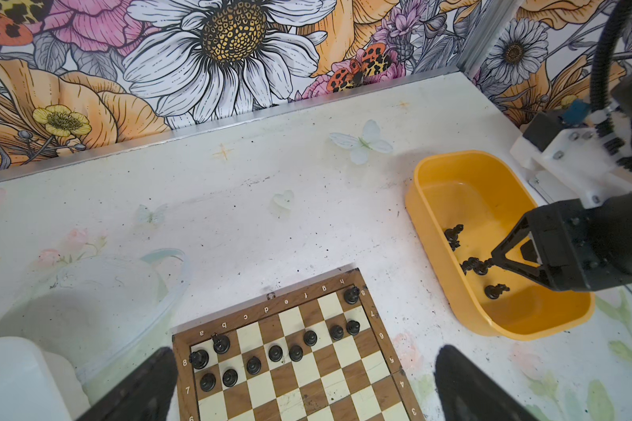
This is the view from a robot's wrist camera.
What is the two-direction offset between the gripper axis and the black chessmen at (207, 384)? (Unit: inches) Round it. To line the gripper up with the black chessmen at (207, 384) in its own frame, it should move 4 in left and 7 in down.
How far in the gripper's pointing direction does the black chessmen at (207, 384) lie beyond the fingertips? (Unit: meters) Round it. To be level with the black chessmen at (207, 384), the gripper must still advance 0.12 m.
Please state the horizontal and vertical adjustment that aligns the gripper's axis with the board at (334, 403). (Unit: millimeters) Aligning the claw with the board at (334, 403) in the gripper's frame takes 30 mm right and 213 mm down.
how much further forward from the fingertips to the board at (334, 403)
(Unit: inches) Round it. The axial distance from the jaws to the board at (334, 403) is 4 in.
